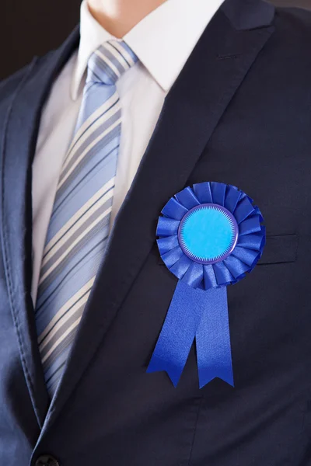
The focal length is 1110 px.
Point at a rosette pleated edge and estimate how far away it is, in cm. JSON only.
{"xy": [236, 256], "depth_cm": 89.5}
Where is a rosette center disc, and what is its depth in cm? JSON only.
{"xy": [208, 234], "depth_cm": 89.9}
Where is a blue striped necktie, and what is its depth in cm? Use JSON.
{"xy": [79, 211], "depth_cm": 95.5}
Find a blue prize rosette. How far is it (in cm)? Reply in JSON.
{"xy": [204, 274], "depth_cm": 89.7}
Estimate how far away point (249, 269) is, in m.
0.893
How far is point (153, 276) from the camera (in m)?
0.904
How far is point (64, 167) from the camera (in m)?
0.982
